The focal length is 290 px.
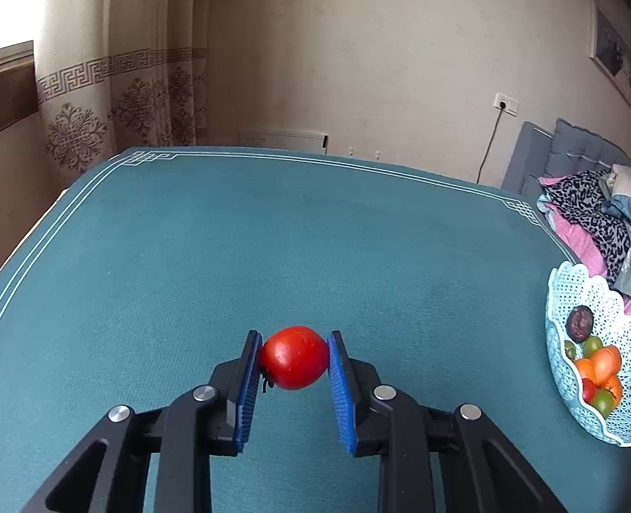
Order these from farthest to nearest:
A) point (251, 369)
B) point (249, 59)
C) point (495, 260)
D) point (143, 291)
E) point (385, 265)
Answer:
point (249, 59) > point (495, 260) > point (385, 265) > point (143, 291) > point (251, 369)

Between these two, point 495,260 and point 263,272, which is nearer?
point 263,272

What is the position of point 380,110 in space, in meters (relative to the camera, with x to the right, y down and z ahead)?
(0.327, -0.705, 1.229)

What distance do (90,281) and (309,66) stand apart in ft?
4.16

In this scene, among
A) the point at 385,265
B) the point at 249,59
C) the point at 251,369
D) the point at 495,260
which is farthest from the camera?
the point at 249,59

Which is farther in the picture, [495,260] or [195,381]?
[495,260]

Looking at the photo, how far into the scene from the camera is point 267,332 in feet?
0.61

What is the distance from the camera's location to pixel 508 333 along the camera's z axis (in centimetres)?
21.7

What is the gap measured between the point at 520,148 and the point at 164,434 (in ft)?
6.13

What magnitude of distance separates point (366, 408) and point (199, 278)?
0.17 meters

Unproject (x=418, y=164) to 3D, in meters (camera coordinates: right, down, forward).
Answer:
(0.561, -0.497, 1.412)

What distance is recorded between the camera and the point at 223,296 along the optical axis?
0.20m

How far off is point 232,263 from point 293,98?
1.21 metres

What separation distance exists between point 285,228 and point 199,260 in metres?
0.09

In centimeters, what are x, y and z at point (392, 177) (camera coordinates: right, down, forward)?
(11.8, -12.0, 40.9)

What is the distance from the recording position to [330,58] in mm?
1057

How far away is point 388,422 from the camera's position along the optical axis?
0.07 metres

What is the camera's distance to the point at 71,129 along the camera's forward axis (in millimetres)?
338

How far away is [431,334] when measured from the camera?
8.11 inches

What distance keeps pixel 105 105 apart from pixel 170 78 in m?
0.46

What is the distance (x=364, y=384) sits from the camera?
8.5 centimetres

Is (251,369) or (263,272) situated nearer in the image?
(251,369)

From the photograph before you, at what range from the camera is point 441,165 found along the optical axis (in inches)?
55.54
